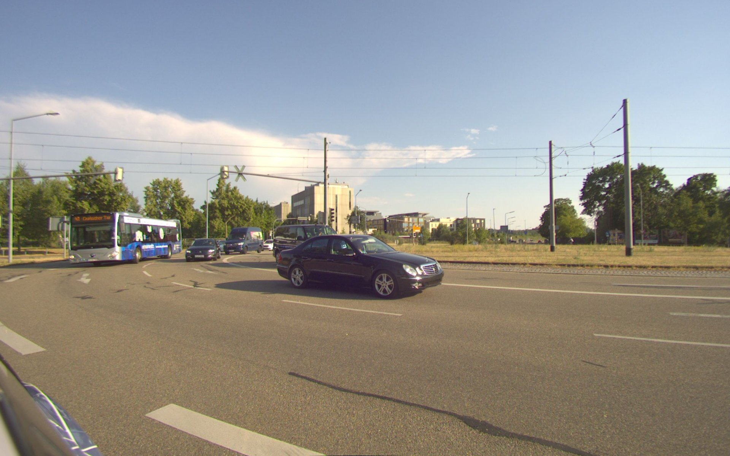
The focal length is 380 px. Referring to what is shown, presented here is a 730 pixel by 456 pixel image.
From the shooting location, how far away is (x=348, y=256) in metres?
10.7

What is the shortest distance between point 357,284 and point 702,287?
29.5 feet

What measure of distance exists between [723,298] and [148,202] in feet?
166

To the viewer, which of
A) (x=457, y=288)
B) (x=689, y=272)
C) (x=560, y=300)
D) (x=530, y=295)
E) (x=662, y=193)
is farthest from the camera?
(x=662, y=193)

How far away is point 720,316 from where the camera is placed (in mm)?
6429

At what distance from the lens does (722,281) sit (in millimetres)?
10925

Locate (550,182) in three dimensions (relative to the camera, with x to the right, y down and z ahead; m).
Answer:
(15.18, -3.38, 30.14)

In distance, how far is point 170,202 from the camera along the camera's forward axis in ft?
155

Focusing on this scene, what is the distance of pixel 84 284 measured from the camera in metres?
13.3

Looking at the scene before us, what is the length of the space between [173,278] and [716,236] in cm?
8690

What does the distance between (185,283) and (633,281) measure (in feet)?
46.9

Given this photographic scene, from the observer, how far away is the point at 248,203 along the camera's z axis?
189 ft

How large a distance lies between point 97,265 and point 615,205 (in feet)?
278

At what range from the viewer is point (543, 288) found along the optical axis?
992 cm

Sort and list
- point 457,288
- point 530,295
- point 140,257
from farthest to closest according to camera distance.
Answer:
point 140,257
point 457,288
point 530,295

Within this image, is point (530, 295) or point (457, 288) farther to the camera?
point (457, 288)

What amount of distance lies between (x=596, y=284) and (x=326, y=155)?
21.6m

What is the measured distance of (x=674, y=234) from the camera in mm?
72252

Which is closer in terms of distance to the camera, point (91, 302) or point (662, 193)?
point (91, 302)

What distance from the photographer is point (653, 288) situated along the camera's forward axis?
32.1 ft

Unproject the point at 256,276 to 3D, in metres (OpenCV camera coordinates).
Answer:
(-4.02, 1.91, 14.91)

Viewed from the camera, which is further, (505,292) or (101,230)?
(101,230)

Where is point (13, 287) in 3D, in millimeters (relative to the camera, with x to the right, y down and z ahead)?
(-11699, 2009, 12847)
